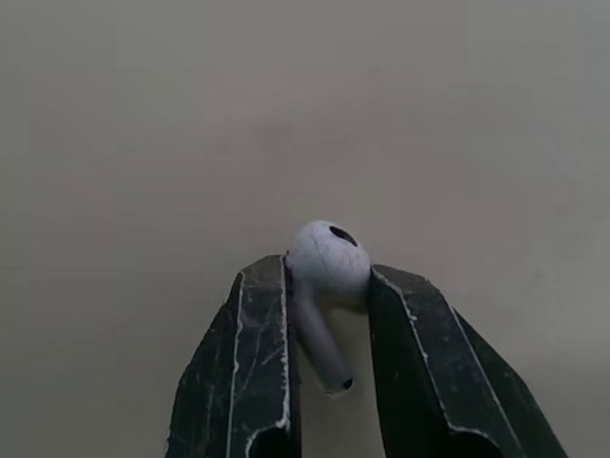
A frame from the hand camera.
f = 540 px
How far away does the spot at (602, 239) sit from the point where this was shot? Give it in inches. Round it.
4in

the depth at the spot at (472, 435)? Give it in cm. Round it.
6cm

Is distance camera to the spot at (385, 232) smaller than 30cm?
yes

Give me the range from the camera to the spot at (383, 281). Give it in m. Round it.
0.09m

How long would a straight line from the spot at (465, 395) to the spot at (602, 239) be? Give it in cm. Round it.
6cm

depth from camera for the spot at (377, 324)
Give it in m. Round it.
0.09m

